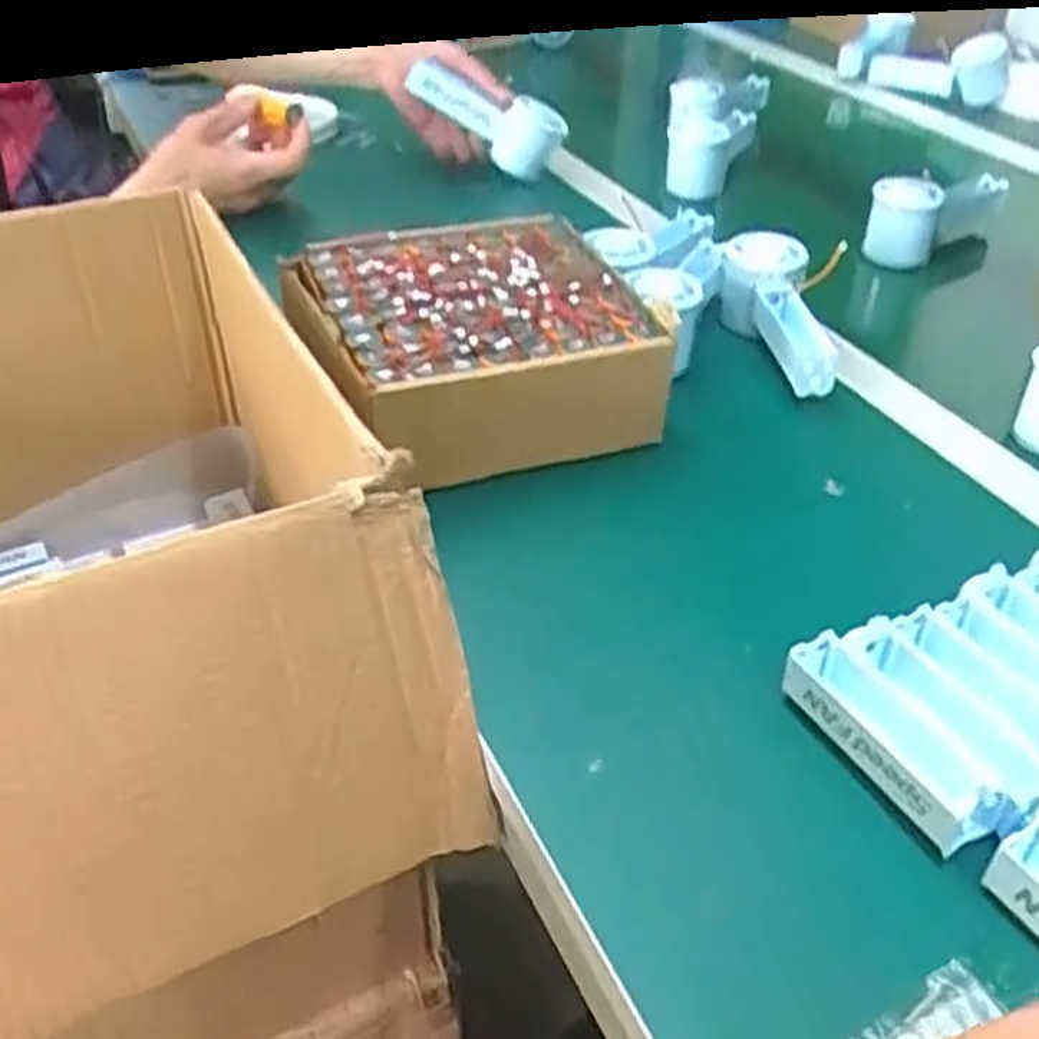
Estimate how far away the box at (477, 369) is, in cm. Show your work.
Opposite edges: (294, 330), (675, 330)
True size ≈ 23.7 cm
Size in pixels = 675 - 294 = 381 px
Focal length ≈ 1020 px
Distance from the camera = focal length · true size / size in pixels = 1020 · 23.7 / 381 = 63.4 cm
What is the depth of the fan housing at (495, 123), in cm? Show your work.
Opposite edges: (417, 62), (550, 158)
True size ≈ 13.6 cm
Size in pixels = √((550 - 417)² + (158 - 62)²) = 164 px
Distance from the camera = focal length · true size / size in pixels = 1020 · 13.6 / 164 = 84.6 cm
